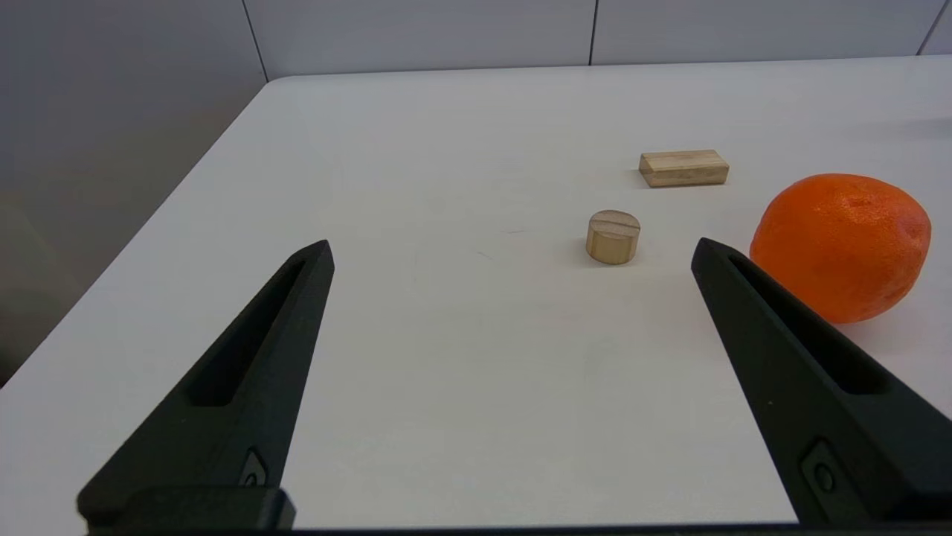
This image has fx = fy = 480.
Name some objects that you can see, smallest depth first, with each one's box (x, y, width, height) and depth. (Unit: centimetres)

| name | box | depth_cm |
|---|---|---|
| orange fruit | [750, 173, 181, 150] | 21.9 |
| wooden cylinder | [586, 210, 54, 54] | 29.4 |
| rectangular wooden block | [639, 150, 90, 38] | 36.4 |

